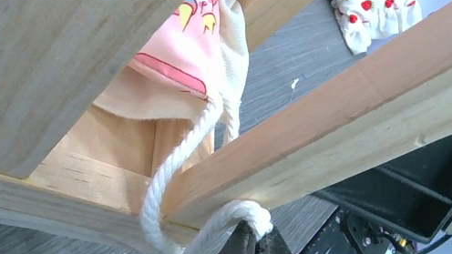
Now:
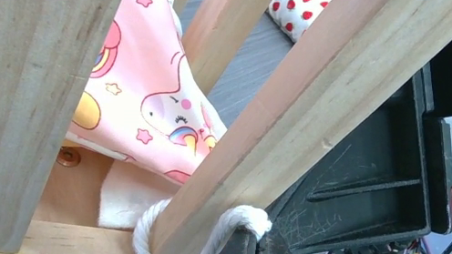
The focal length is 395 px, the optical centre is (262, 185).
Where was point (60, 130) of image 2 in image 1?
[127, 53]
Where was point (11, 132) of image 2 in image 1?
[65, 41]
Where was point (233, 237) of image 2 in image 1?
on the gripper
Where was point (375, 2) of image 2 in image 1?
out of view
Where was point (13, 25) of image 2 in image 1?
out of view
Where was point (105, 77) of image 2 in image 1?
out of view
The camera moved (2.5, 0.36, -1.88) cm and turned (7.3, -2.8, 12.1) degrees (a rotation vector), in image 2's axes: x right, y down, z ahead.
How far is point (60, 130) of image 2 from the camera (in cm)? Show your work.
In image 1: (127, 53)
Lens distortion: small
Without the rotation = (127, 53) rotated by (-7.3, 2.8, -12.1) degrees = (133, 136)
Disparity in x = 133 - 60 = 73 px
Pixels from centre = 133 - 262 = -129 px
Depth = (focal length * move right - pixels from centre * move ahead) / disparity = (395 * 2.5 - (-129) * (-1.88)) / 73 = (987.5 - 242.52) / 73 = 744.98 / 73 = 10.2 cm
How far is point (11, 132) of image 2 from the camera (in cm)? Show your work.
In image 1: (65, 41)
Lens distortion: small
Without the rotation = (65, 41) rotated by (-7.3, 2.8, -12.1) degrees = (75, 138)
Disparity in x = 75 - 11 = 64 px
Pixels from centre = 75 - 262 = -187 px
Depth = (focal length * move right - pixels from centre * move ahead) / disparity = (395 * 2.5 - (-187) * (-1.88)) / 64 = (987.5 - 351.56) / 64 = 635.94 / 64 = 9.9 cm
